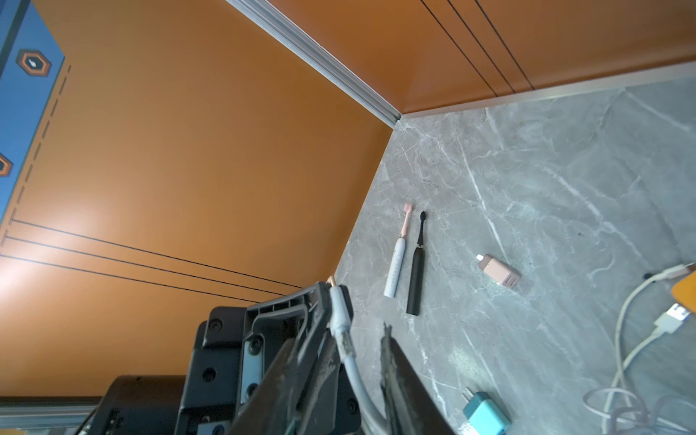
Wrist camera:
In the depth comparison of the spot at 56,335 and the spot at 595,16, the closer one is the spot at 595,16.
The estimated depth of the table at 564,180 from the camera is 38.3 cm.
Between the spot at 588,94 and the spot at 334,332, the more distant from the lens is the spot at 588,94.
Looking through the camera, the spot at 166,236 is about 62.6 cm away.
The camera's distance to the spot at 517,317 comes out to 37.5 cm.
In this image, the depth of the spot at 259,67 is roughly 63.9 cm.
